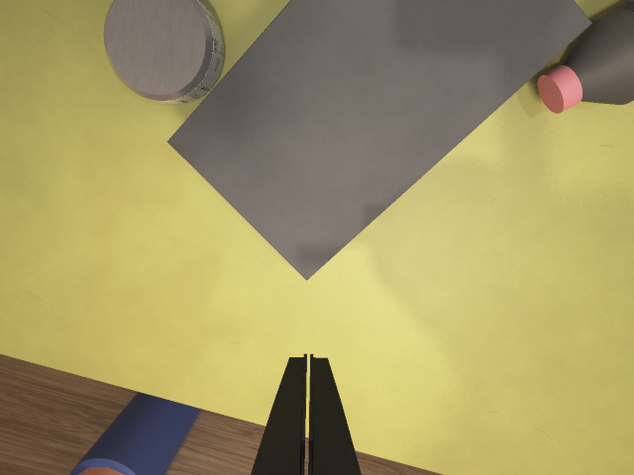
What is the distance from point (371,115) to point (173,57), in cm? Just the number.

15.6

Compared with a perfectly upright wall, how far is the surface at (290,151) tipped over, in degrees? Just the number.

90

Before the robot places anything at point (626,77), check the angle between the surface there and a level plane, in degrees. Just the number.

41

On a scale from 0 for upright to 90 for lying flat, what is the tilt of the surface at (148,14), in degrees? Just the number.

90

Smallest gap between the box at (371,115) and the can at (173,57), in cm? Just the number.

2.1

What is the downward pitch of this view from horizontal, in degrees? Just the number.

75

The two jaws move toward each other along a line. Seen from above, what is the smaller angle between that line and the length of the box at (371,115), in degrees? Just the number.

46

